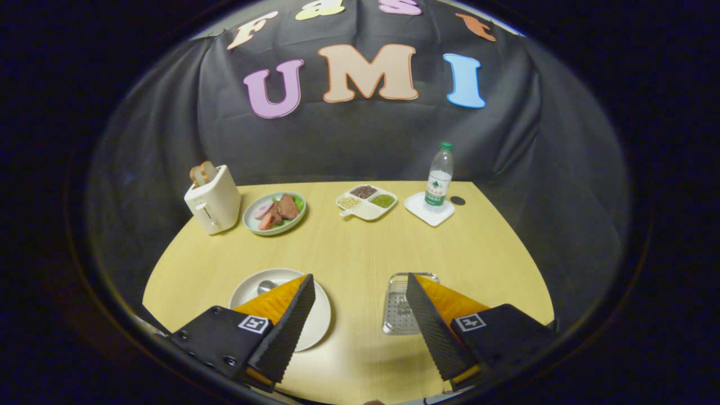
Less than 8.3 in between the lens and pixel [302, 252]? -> No
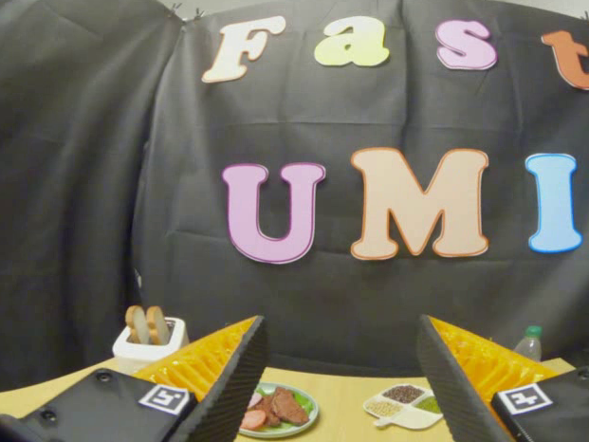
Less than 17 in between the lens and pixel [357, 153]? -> No
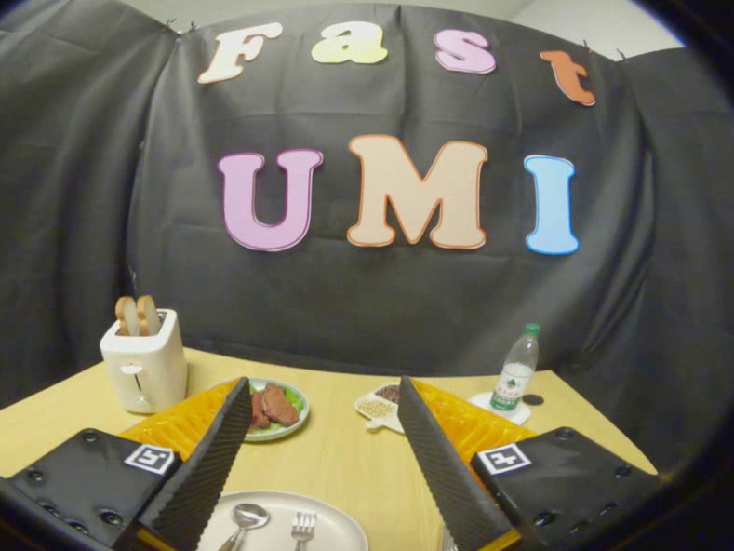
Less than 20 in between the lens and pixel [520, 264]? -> No
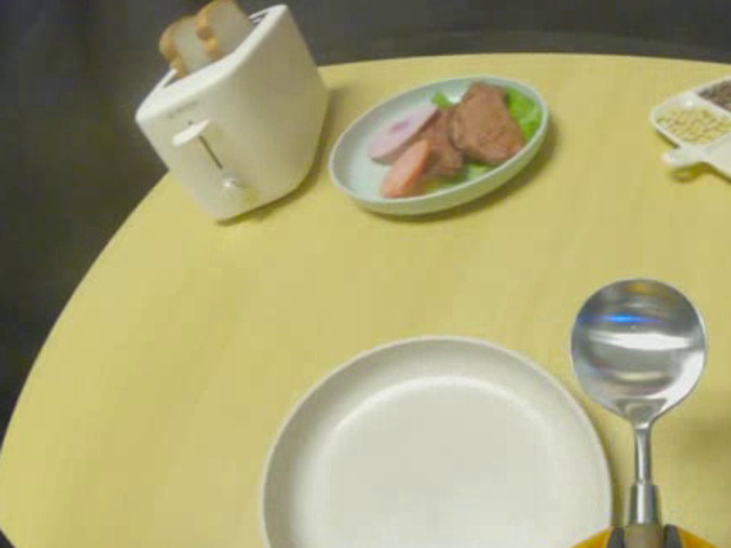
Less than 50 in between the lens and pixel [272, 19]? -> Yes
